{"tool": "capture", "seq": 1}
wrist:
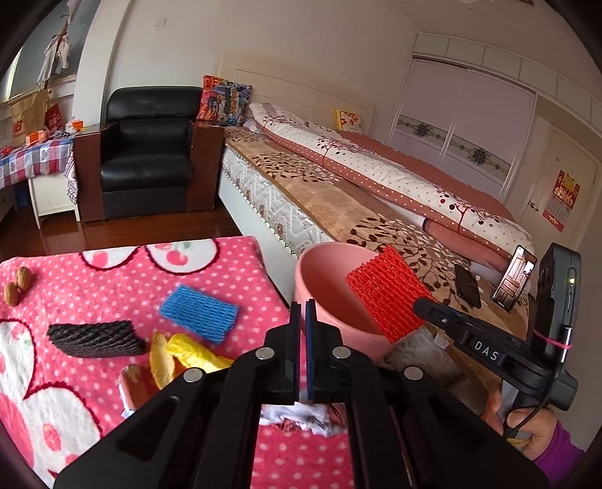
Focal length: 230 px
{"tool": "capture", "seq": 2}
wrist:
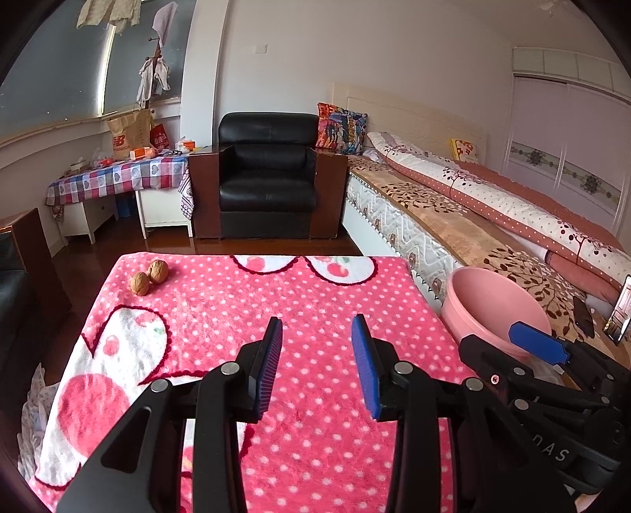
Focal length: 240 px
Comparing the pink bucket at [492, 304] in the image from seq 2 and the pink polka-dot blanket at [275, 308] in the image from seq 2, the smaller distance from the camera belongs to the pink polka-dot blanket.
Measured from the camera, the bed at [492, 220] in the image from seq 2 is 69.5cm away.
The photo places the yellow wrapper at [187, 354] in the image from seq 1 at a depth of 19.3cm.
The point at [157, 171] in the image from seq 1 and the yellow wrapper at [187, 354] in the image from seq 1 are 120.6cm apart.
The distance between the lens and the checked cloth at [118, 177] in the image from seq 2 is 106.1cm.
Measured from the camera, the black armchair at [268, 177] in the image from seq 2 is 139.7cm away.
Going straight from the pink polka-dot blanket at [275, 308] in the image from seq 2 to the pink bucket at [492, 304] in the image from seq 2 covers 43.2cm.
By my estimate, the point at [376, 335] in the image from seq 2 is 29.3cm from the camera.
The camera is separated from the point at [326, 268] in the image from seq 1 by 43.8cm.
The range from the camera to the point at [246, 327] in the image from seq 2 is 28.1cm.
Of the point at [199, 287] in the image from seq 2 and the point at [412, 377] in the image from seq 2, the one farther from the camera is the point at [199, 287] in the image from seq 2.
